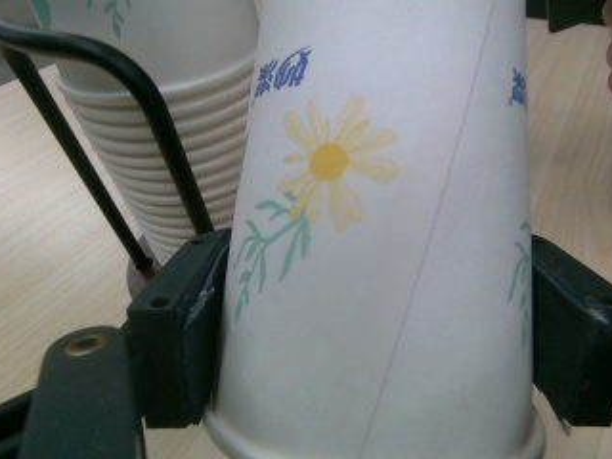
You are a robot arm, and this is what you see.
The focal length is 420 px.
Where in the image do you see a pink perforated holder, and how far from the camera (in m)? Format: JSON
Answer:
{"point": null, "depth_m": null}
